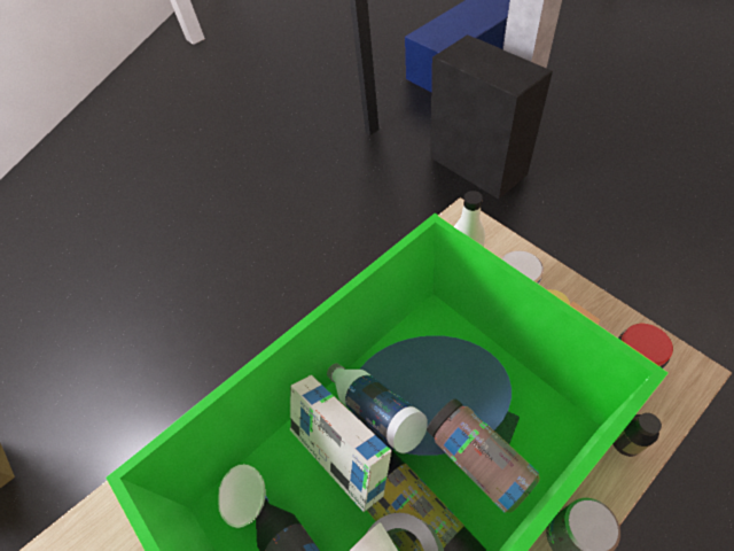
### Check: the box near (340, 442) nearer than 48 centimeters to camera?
no

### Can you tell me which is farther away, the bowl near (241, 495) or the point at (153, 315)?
the point at (153, 315)

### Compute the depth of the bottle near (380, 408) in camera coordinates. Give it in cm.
~68.4 centimeters

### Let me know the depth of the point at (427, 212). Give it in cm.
~205.3 centimeters

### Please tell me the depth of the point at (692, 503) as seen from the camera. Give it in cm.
~133.9 centimeters

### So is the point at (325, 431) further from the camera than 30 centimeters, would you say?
yes

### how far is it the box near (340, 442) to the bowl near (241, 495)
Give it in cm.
~22.7 centimeters

